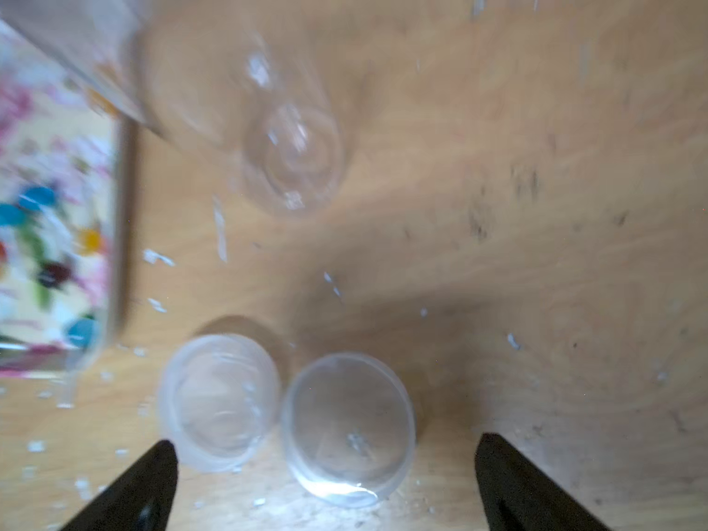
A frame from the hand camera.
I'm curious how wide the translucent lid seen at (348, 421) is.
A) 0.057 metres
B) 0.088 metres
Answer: A
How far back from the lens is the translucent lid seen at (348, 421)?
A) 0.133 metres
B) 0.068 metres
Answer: A
